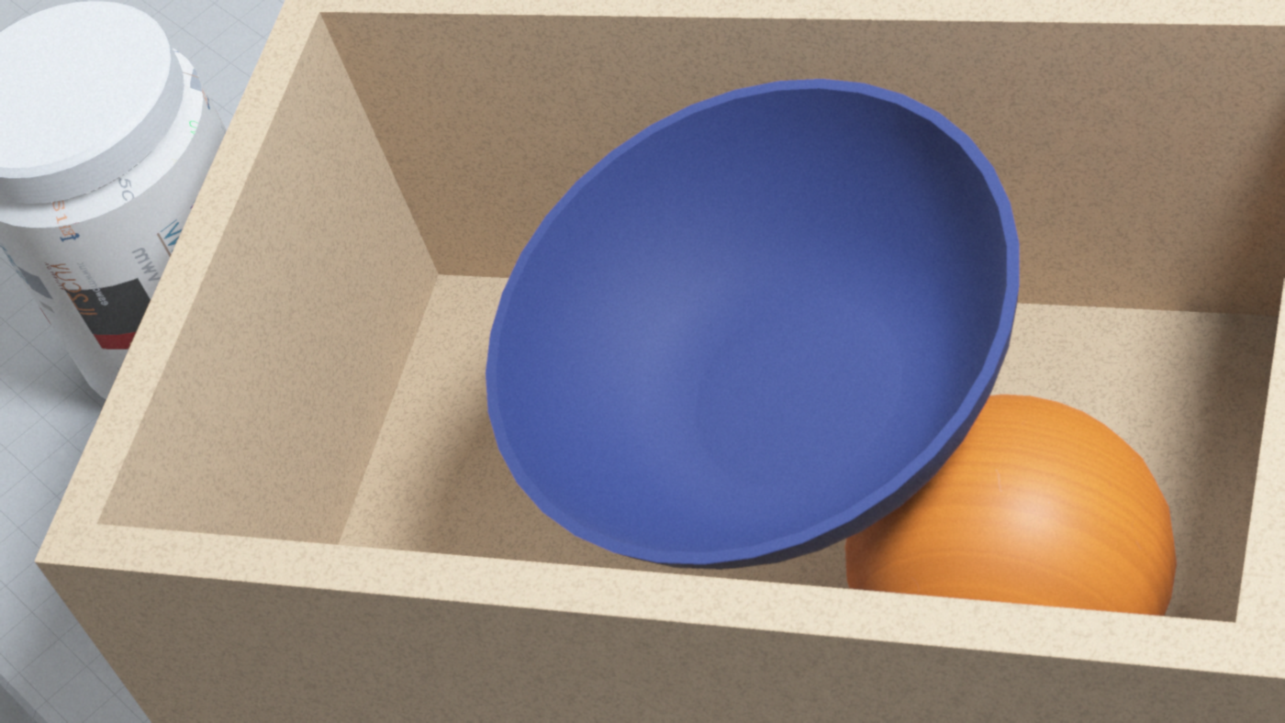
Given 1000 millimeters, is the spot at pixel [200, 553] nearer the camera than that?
Yes
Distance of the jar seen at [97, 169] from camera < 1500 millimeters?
Yes
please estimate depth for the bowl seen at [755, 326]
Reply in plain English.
I'd say 702 millimeters.
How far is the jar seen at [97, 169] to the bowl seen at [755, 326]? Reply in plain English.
Estimated: 196 millimeters.
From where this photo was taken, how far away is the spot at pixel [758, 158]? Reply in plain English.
About 702 millimeters from the camera.
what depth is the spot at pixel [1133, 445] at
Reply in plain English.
The camera is 742 millimeters from the spot at pixel [1133, 445].
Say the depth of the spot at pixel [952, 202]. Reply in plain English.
I'd say 671 millimeters.
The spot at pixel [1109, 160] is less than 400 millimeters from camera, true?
No
